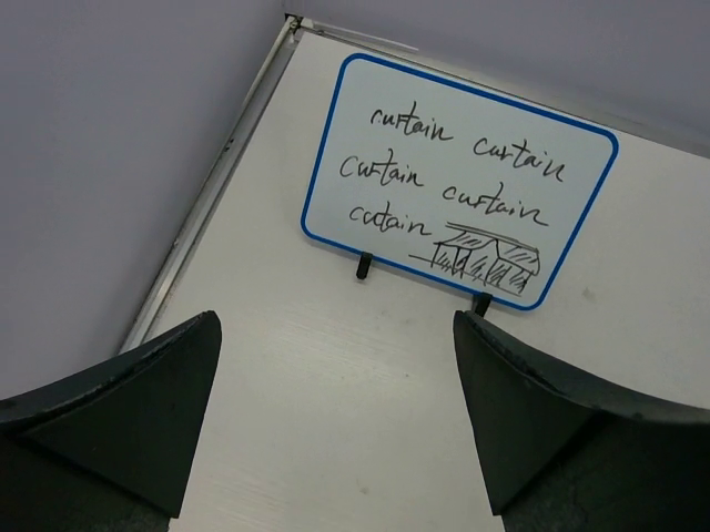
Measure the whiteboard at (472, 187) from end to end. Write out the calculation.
Physical span: about 29.7 cm
Opposite edges: (322, 136), (580, 225)
Span in pixels = sqrt((580 - 322)^2 + (225 - 136)^2) = 273 px
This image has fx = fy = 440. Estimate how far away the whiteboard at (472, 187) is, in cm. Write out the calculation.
Distance from the camera = focal length * physical span / span in pixels = 440 * 29.7 / 273 = 47.9 cm
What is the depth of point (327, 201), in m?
0.507
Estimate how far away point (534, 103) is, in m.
0.622
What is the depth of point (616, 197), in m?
0.583
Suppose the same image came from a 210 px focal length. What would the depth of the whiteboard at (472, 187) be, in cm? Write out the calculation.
Distance from the camera = focal length * physical span / span in pixels = 210 * 29.7 / 273 = 22.8 cm
